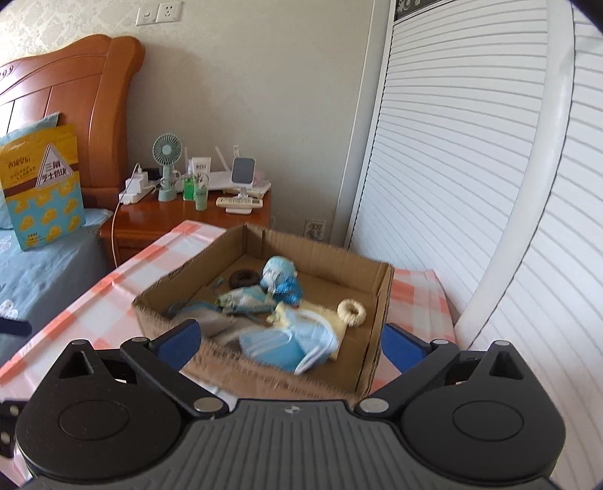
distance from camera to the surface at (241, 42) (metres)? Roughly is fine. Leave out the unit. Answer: 0.74
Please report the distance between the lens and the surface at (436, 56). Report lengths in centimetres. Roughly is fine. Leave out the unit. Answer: 47
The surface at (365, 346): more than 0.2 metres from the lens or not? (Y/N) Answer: Y.
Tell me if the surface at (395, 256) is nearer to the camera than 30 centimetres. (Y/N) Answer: N.
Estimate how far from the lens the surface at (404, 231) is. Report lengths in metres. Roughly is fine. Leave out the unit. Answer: 0.68
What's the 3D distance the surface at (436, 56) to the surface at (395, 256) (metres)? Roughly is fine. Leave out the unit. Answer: 0.54
